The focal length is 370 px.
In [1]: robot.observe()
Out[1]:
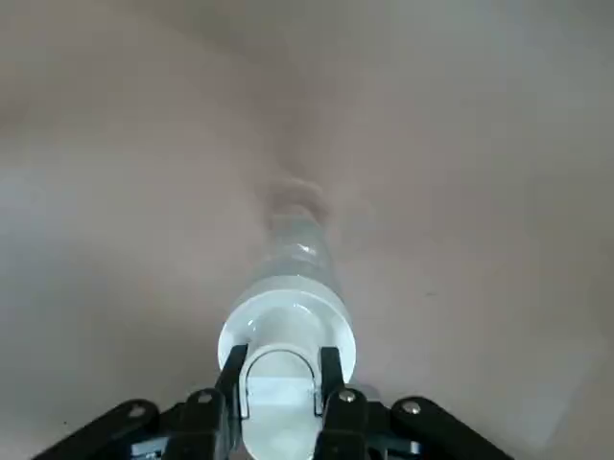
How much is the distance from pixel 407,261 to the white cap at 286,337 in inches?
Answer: 11.3 inches
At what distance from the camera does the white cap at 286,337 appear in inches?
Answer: 5.5 inches
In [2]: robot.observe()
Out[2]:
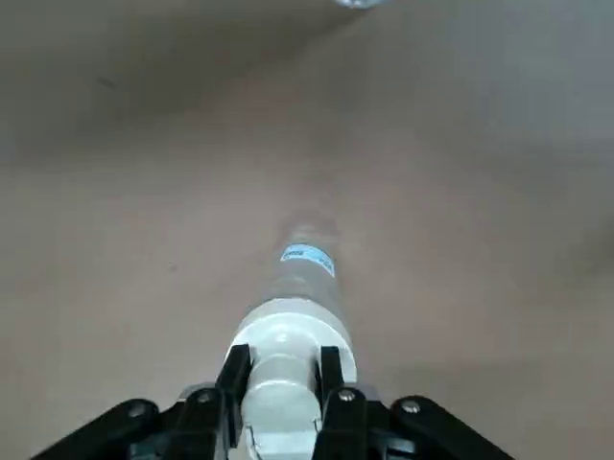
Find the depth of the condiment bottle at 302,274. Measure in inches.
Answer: 9.4 inches
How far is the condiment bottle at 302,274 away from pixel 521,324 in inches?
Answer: 12.2 inches
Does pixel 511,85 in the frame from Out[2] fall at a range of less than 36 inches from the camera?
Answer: Yes
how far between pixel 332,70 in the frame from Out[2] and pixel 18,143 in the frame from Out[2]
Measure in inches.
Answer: 13.3 inches
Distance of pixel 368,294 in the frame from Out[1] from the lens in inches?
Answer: 16.2 inches
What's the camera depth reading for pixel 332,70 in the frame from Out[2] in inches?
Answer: 14.8 inches
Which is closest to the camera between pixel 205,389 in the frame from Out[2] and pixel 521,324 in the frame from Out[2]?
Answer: Pixel 205,389 in the frame from Out[2]
